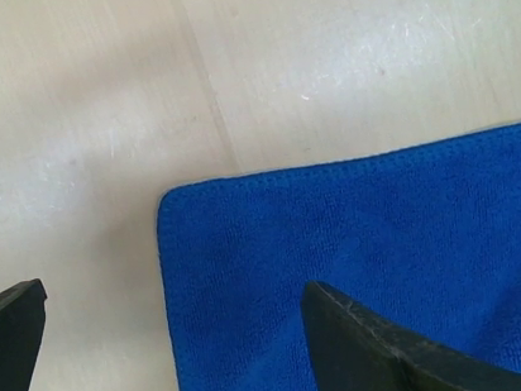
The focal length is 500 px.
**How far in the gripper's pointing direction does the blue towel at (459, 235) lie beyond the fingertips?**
about 0.032 meters

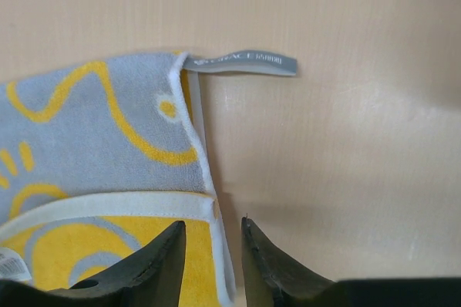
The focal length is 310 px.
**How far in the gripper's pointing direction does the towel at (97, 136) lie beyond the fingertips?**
about 0.070 meters

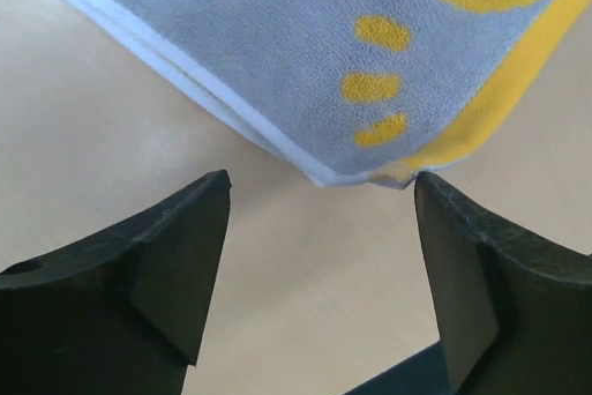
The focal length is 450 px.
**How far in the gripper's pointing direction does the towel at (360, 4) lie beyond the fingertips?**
about 0.054 meters

